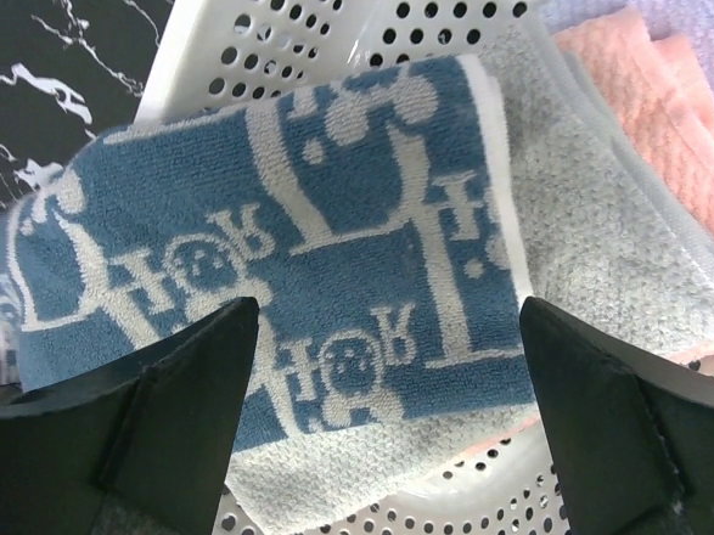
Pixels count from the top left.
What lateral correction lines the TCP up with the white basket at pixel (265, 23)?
4.4 cm left.
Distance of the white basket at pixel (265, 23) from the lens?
17.0 cm.
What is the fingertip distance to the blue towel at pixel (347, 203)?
3.6 cm.
